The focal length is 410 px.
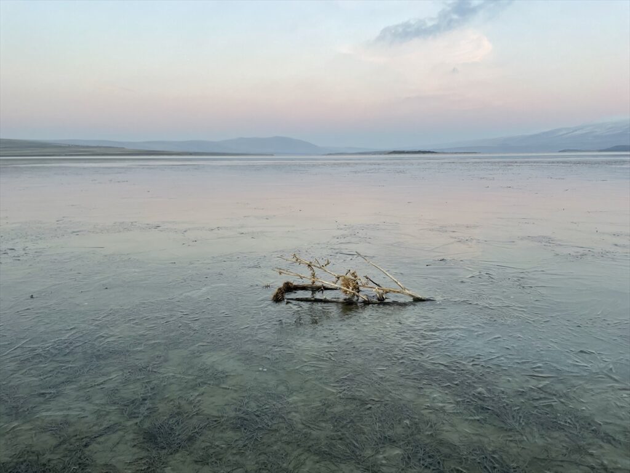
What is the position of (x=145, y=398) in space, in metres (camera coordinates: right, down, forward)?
(-1.73, 1.65, 4.16)

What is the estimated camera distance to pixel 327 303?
272 inches

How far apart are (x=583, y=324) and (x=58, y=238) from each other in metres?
11.9

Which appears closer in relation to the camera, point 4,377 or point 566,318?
point 4,377

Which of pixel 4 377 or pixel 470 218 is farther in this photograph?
pixel 470 218

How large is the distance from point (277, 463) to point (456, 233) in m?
9.59

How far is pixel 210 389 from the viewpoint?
171 inches

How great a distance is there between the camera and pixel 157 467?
10.8ft

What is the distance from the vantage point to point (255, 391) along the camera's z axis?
4.32 metres

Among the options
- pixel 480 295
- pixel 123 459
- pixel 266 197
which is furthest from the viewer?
pixel 266 197

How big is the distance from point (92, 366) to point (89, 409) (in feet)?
2.92

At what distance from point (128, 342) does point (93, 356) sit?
0.46m

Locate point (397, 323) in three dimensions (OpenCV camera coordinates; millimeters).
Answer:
(1199, 1262, 5918)

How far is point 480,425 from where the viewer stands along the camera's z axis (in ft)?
12.3

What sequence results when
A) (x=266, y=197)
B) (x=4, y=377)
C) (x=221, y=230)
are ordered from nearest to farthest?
1. (x=4, y=377)
2. (x=221, y=230)
3. (x=266, y=197)

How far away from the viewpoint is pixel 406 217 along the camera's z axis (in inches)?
566

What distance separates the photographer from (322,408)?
13.1 feet

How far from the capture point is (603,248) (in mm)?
9656

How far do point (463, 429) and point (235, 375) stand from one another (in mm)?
2430

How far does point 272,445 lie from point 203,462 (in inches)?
22.5

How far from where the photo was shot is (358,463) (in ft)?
10.9

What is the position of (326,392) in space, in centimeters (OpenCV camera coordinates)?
(12, 162, 425)
